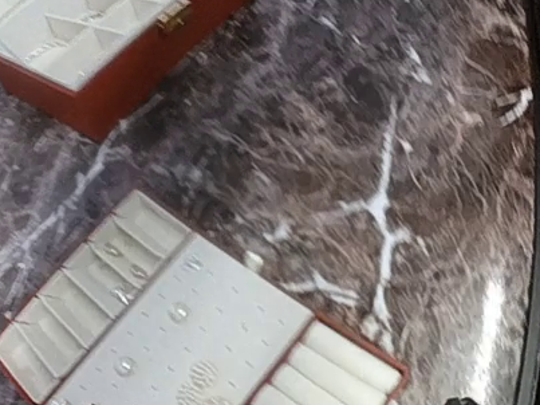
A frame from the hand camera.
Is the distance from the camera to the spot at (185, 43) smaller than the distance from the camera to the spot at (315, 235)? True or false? False.
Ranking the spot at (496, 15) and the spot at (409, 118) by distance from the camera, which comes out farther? The more distant is the spot at (496, 15).
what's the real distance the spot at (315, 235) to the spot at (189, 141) ~5.0 inches
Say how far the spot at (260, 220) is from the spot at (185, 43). About 7.7 inches apart.
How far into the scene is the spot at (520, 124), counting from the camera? The spot at (520, 124) sits about 13.0 inches away.
